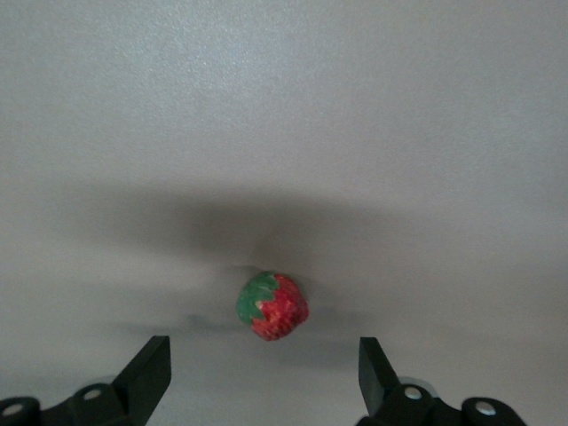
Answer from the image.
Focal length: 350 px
How wide is the strawberry from the gripper's point of view? -> approximately 2.9 cm
